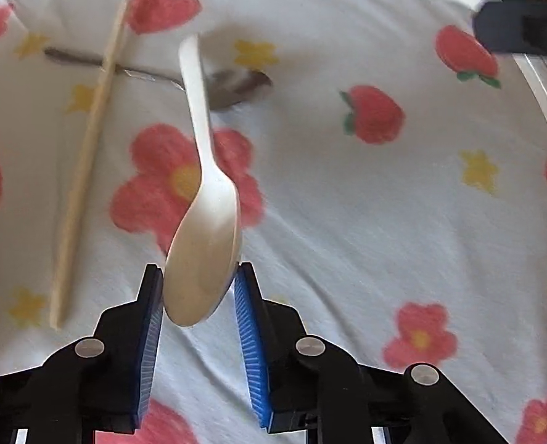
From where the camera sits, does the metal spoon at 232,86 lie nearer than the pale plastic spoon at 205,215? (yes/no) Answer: no
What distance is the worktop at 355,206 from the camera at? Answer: 16.8 centimeters
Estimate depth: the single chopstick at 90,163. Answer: 16.4 centimeters
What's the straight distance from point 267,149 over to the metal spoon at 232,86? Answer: 3.6 centimeters
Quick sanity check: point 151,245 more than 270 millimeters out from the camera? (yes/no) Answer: no
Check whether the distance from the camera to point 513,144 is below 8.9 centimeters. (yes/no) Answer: no
